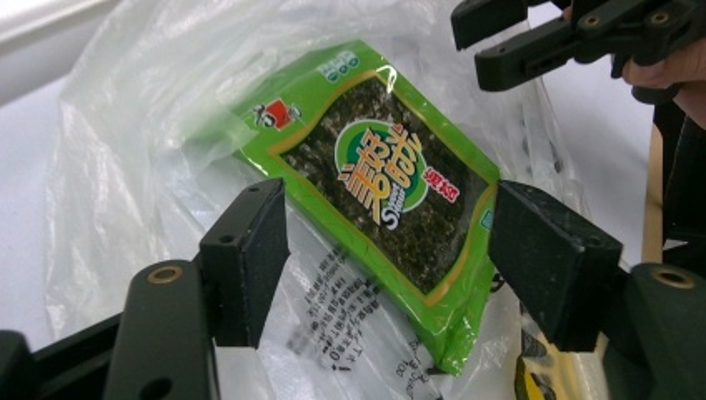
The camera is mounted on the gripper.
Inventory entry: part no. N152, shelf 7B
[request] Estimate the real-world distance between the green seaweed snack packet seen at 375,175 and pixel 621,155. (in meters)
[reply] 0.259 m.
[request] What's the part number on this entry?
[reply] N152
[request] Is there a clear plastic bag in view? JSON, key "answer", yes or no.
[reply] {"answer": "yes"}
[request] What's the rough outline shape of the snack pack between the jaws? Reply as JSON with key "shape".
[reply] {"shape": "rectangle"}
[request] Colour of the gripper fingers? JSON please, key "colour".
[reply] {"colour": "black"}
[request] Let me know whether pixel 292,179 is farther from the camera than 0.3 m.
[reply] Nope.
